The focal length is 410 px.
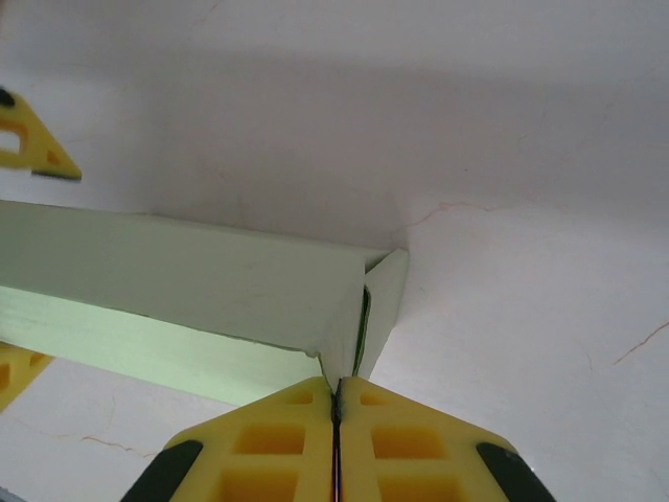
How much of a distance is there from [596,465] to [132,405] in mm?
255

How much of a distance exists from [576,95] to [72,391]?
0.33 meters

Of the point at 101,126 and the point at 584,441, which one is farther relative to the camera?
the point at 101,126

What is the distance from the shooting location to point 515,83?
184mm

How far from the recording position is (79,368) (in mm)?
265

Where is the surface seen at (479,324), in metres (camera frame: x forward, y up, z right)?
(0.195, -0.035, 0.070)

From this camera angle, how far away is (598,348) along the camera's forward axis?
7.16 inches

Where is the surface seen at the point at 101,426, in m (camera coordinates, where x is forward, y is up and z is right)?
(0.264, -0.114, -0.150)

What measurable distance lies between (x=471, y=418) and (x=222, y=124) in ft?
0.66

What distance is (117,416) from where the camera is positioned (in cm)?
25.9

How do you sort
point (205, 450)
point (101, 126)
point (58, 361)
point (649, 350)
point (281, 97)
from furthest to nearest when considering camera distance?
point (58, 361), point (101, 126), point (281, 97), point (649, 350), point (205, 450)

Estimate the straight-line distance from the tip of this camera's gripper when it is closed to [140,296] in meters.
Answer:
0.06

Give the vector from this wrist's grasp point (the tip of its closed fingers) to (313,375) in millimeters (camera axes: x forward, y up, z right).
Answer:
(-1, 5, -6)

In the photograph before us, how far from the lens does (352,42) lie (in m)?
0.20

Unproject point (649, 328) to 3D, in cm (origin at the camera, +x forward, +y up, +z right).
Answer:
(17.6, -3.4, 13.7)

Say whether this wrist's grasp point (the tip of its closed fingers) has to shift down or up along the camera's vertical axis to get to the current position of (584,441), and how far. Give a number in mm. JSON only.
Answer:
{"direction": "down", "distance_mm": 53}

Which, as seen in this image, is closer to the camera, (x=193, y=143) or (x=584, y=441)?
(x=584, y=441)

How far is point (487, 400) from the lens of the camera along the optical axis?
0.20m

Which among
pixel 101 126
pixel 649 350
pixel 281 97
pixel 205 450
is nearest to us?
pixel 205 450

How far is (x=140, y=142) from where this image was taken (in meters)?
0.24

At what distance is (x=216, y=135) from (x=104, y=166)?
80mm

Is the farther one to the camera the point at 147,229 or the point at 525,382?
the point at 525,382

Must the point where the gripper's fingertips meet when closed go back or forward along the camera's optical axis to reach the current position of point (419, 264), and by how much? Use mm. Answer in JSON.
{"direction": "forward", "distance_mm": 107}

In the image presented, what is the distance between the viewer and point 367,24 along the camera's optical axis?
0.20 metres

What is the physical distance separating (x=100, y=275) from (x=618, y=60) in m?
0.21

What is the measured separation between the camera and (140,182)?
243 millimetres

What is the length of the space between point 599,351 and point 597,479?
0.06 meters
